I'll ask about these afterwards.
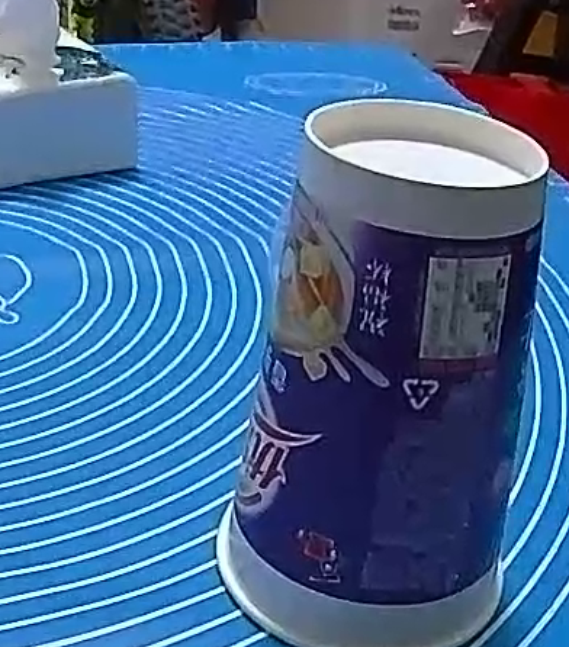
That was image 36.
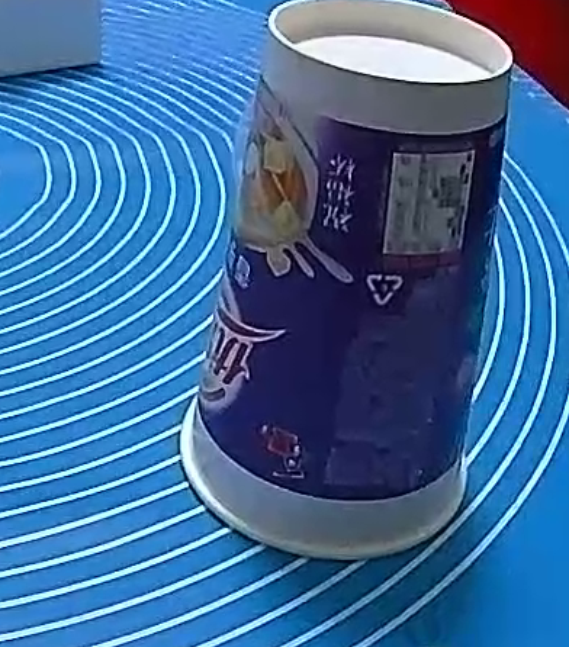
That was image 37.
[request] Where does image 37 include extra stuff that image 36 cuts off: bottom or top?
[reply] Bottom
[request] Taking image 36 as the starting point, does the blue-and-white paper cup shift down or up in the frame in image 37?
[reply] Up
